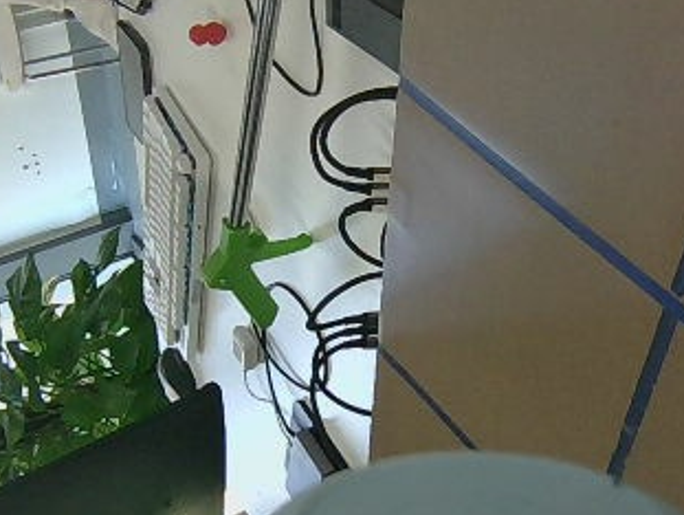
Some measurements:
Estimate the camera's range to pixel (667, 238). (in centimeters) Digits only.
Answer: 49.3
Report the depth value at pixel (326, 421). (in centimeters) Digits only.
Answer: 111.6
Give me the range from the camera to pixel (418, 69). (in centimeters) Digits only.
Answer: 62.7
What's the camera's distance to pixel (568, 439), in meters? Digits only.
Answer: 0.624
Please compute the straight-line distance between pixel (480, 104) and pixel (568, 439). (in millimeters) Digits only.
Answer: 212
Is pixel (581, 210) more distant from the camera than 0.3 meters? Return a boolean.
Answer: True
